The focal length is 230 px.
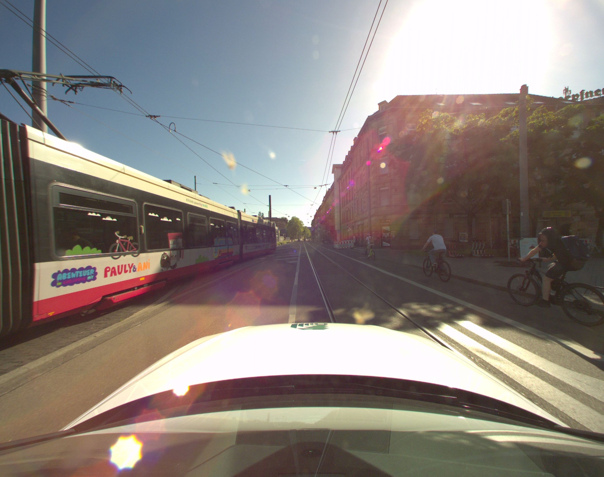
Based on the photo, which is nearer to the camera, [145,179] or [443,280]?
[145,179]

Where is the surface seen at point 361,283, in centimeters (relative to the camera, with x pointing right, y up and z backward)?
(183, -152, -747)

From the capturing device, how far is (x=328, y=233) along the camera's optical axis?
75.4m

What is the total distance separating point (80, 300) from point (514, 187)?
90.7 feet

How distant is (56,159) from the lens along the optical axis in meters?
3.71

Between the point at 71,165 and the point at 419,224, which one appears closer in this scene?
the point at 71,165

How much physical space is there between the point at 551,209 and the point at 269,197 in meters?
49.1

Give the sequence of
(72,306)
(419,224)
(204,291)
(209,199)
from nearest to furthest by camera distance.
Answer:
(72,306) < (204,291) < (209,199) < (419,224)

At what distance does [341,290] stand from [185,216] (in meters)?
5.67

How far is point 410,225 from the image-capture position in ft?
82.8

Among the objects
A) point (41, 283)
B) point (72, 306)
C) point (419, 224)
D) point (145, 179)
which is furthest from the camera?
point (419, 224)

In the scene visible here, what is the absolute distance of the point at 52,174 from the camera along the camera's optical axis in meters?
3.66

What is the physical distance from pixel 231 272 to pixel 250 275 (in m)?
1.27

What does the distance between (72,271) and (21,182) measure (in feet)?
4.91

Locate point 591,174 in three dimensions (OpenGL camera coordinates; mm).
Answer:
(21471, 4666, -17028)

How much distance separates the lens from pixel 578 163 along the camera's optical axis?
1884 centimetres

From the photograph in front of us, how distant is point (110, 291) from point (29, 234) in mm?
1753

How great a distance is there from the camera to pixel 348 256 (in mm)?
18256

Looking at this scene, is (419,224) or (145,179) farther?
(419,224)

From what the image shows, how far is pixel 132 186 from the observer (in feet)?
17.7

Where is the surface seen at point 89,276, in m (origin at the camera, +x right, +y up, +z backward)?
(-4.01, -0.72, -4.18)

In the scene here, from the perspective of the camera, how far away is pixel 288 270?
1069cm

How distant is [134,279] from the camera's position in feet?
17.4
